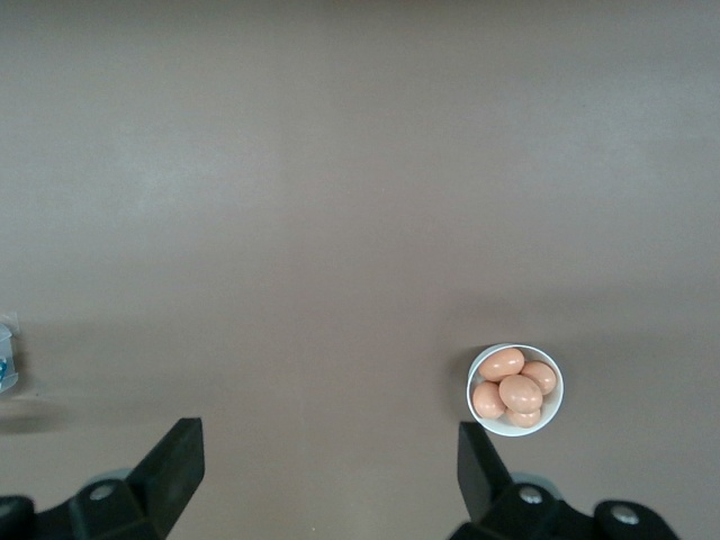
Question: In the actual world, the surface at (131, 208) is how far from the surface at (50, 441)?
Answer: 35.3 cm

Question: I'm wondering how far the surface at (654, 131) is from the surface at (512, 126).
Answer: 17.5 cm

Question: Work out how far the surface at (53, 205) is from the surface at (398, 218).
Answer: 45.0 cm

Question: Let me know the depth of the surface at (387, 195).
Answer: 55.0 cm

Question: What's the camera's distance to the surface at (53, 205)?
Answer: 56.3 cm

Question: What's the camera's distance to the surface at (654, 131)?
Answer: 53.1 cm

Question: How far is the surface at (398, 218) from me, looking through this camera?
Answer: 55.3 cm

